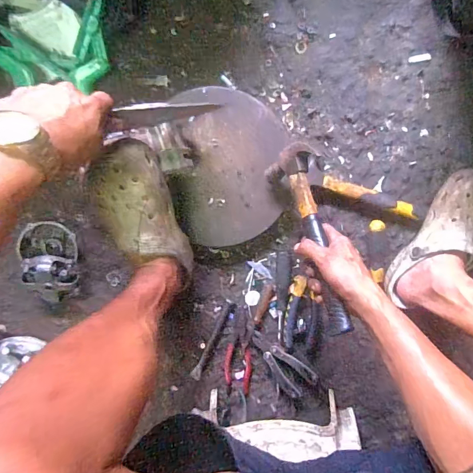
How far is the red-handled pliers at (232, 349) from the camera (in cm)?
70.2
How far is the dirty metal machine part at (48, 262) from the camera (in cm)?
63.1
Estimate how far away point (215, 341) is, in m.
0.700
